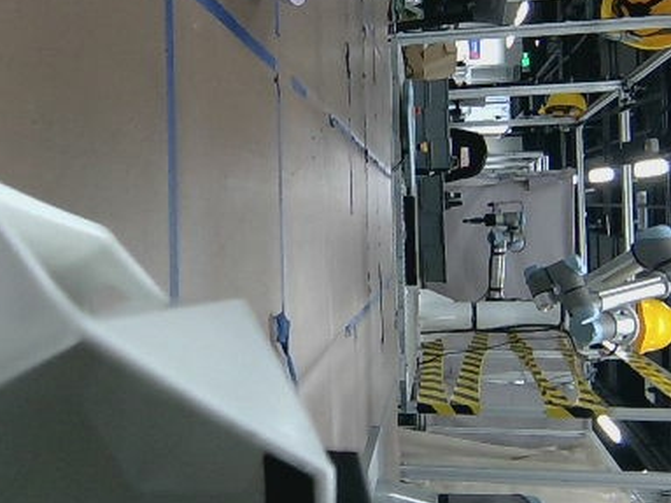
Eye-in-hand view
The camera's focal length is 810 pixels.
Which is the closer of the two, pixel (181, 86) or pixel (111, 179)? Going with pixel (111, 179).
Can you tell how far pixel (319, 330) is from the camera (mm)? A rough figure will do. It's about 749 mm away.
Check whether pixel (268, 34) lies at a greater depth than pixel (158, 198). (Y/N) Y
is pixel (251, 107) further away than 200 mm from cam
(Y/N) Y
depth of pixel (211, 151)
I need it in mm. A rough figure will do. Depth: 397 mm.
